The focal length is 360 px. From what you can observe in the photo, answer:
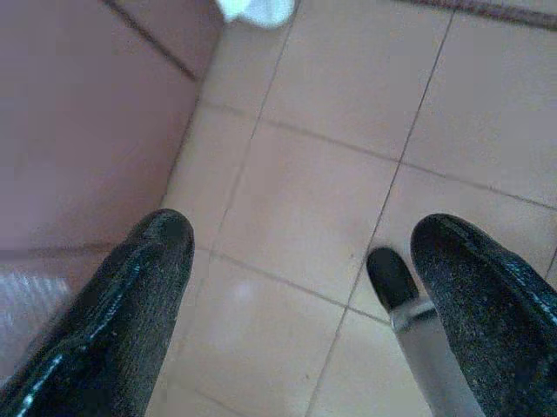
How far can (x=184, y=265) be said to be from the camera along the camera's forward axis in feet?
0.313

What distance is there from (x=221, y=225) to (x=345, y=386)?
393 millimetres

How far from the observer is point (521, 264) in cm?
7.0

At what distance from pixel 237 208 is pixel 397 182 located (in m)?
0.316

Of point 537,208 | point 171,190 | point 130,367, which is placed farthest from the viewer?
point 171,190

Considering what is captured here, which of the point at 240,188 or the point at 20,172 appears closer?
the point at 20,172

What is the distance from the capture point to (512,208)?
0.613 meters

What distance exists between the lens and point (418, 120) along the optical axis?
64.7cm

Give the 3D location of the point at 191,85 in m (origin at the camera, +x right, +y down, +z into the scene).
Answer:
(-0.180, -0.251, 0.719)

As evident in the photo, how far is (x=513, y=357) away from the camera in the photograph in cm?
6.4

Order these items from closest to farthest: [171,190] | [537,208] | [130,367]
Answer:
[130,367] → [537,208] → [171,190]

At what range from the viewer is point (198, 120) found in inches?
28.97

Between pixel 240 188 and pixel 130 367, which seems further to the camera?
pixel 240 188

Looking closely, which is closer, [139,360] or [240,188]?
[139,360]

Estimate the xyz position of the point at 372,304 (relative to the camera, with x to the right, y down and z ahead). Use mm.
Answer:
(172, 179, 663)

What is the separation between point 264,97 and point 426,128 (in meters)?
0.316

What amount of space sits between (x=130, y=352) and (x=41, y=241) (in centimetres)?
49.2

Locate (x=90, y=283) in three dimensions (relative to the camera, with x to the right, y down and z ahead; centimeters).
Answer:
(-3.6, 1.4, 6.6)

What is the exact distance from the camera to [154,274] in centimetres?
7.4

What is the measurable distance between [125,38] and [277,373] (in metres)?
0.635

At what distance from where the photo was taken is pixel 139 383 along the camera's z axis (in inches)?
2.78

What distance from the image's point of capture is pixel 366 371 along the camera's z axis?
2.166 feet

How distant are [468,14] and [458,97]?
0.149 metres
